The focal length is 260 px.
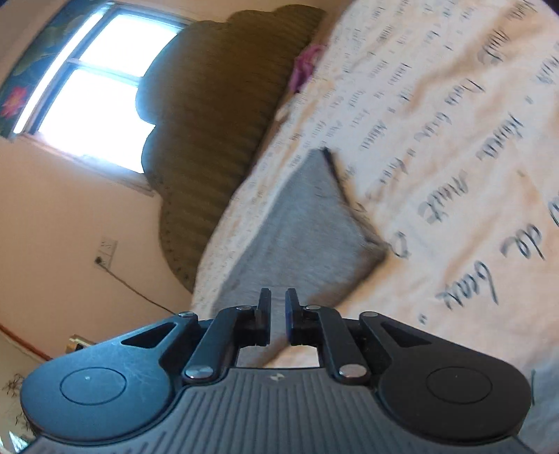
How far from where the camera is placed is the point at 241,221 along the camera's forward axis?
2.335ft

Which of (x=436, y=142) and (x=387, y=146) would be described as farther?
(x=387, y=146)

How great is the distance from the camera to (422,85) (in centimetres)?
19.3

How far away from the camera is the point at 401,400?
0.045 m

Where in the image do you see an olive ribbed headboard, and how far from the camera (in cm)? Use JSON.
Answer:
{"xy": [216, 104], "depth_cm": 122.9}

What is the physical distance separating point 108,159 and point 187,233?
0.620 m

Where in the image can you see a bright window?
(90, 87)

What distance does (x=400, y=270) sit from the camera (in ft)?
0.548

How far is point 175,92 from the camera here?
1.158 meters

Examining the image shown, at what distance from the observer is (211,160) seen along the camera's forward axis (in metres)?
1.231

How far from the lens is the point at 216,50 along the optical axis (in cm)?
121.8

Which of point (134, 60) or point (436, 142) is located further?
point (134, 60)

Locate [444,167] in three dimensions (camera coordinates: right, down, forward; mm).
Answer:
(120, -49, 156)

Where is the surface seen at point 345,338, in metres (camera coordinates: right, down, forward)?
(0.020, 0.030, 0.071)

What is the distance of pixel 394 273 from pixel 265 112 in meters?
1.351

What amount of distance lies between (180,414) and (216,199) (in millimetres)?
1253

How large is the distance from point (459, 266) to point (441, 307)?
25 mm

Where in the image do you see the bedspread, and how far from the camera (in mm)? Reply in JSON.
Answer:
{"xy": [436, 139], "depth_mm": 169}

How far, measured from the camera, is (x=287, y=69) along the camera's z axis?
53.47 inches

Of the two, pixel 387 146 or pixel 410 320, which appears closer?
pixel 410 320
